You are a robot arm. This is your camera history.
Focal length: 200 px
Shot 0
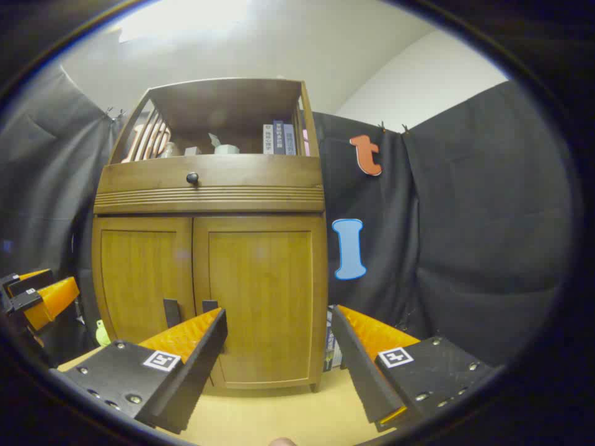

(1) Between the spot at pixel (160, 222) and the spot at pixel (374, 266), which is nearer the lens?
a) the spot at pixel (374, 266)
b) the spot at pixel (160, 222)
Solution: b) the spot at pixel (160, 222)
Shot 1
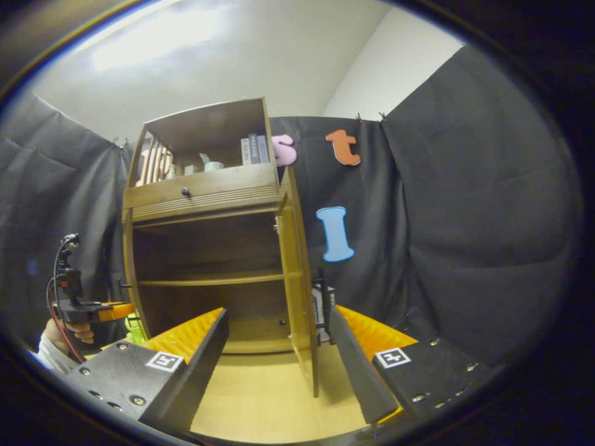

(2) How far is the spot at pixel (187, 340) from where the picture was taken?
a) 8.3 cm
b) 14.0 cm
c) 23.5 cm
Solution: a) 8.3 cm
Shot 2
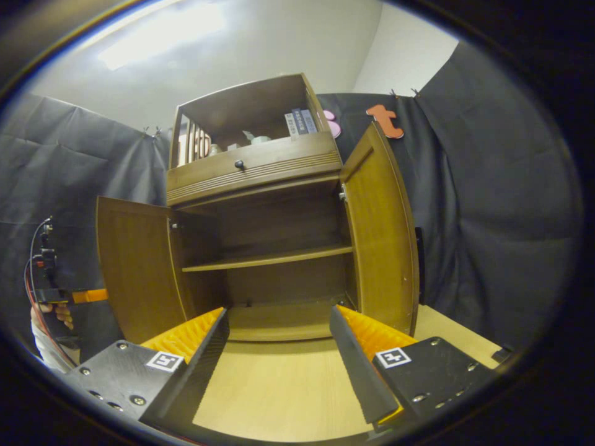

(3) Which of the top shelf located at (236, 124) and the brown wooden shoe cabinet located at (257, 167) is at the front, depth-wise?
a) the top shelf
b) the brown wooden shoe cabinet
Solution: b) the brown wooden shoe cabinet
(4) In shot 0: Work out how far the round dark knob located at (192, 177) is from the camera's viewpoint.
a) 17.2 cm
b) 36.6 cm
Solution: b) 36.6 cm
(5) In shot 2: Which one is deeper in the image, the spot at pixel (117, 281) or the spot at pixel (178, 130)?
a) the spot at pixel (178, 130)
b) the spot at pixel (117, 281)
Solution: a) the spot at pixel (178, 130)
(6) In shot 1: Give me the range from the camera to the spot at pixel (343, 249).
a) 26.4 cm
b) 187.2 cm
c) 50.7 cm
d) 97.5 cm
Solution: d) 97.5 cm
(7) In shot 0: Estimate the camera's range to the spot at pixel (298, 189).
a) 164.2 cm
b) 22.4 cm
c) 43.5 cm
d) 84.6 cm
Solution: c) 43.5 cm
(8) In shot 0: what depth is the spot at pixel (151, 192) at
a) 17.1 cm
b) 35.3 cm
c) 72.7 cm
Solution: b) 35.3 cm
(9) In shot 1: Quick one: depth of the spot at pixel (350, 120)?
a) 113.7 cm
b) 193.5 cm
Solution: a) 113.7 cm
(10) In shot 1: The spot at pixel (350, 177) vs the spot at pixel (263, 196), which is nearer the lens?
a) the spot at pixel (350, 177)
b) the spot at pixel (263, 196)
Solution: b) the spot at pixel (263, 196)
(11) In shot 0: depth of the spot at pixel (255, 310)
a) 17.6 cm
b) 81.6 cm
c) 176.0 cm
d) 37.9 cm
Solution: d) 37.9 cm
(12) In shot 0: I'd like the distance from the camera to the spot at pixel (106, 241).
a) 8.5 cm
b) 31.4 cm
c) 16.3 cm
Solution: b) 31.4 cm
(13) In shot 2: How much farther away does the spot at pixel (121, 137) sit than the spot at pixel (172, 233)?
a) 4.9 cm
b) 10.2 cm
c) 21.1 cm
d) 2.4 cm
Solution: b) 10.2 cm
